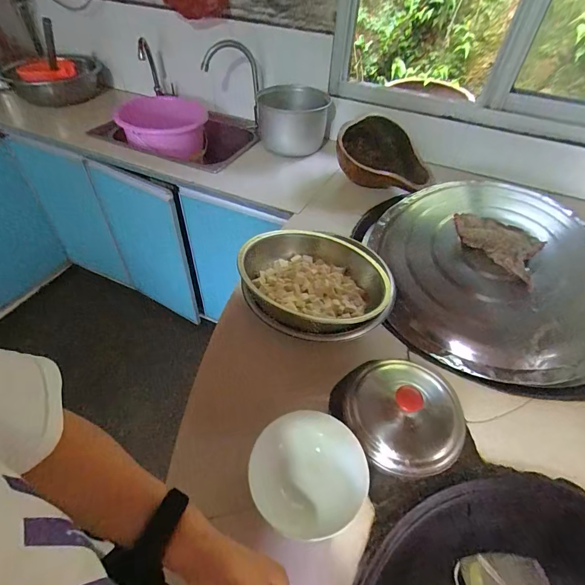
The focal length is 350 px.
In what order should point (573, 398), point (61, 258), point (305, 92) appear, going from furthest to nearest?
point (61, 258) > point (305, 92) > point (573, 398)

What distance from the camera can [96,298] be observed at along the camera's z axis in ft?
5.262

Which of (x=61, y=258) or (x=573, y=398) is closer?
(x=573, y=398)

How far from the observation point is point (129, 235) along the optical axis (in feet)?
4.836

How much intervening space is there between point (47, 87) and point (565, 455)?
6.117ft

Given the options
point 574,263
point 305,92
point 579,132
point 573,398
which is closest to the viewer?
point 573,398

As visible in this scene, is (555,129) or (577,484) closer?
(577,484)

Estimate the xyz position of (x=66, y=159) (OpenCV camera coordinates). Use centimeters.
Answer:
(-79.5, -47.0, 123.3)

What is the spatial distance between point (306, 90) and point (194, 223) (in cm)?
59.8

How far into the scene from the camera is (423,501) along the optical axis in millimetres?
476

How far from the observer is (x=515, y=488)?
495mm

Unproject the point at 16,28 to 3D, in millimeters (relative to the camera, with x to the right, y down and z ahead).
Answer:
(-1225, -1172, 1551)

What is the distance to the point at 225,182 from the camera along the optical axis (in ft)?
3.522

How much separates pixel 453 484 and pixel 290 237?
0.516 meters

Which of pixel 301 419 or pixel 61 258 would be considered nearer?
pixel 301 419

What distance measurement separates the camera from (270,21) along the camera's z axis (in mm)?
1112

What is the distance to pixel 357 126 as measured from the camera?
97.4 cm

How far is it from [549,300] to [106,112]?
140.3 centimetres

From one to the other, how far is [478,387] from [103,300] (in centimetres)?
156.6

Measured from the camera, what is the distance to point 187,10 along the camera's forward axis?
4.220ft

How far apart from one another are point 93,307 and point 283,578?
155.0cm

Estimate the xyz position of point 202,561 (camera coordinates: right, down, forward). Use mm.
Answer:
(-77, 232, 304)

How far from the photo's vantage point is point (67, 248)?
1.566 metres
